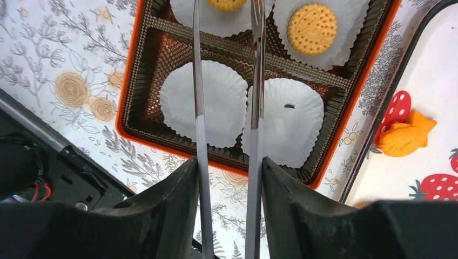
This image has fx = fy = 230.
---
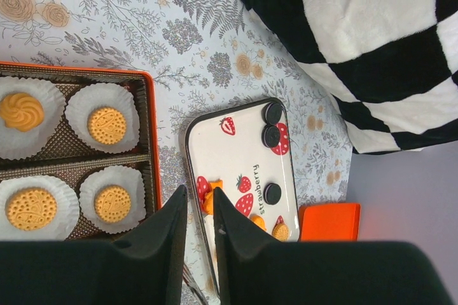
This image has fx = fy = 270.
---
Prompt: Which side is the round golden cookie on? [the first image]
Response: Right.

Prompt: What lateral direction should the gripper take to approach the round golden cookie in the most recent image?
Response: Left.

